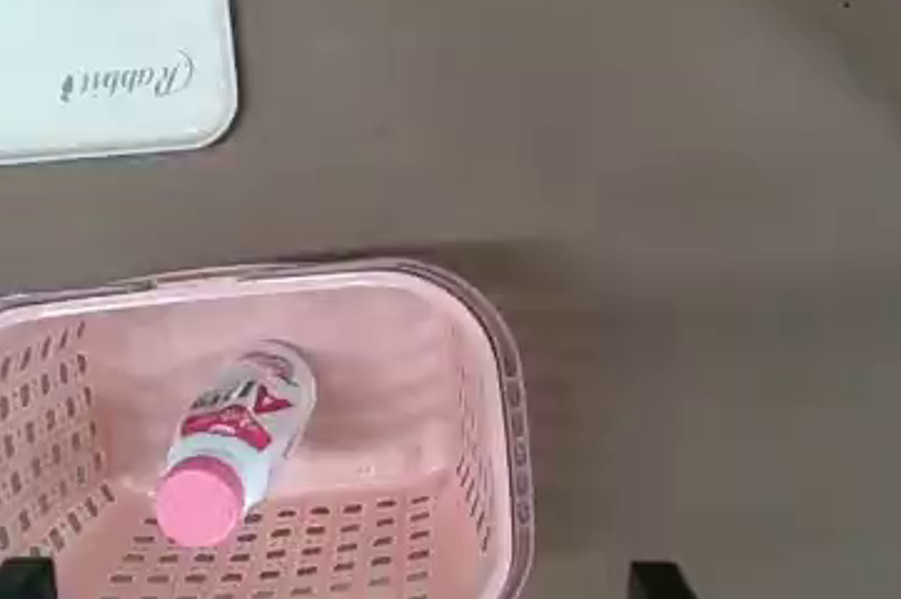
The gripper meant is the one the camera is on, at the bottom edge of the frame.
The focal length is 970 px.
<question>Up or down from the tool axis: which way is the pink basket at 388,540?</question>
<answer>Down</answer>
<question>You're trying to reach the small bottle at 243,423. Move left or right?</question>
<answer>Left</answer>
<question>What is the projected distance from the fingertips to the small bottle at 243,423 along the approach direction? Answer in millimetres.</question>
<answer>327 mm</answer>
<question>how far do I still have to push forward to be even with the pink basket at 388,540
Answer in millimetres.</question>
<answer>410 mm</answer>
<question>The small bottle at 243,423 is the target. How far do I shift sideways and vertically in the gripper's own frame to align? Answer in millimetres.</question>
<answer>Left by 77 mm / down by 74 mm</answer>
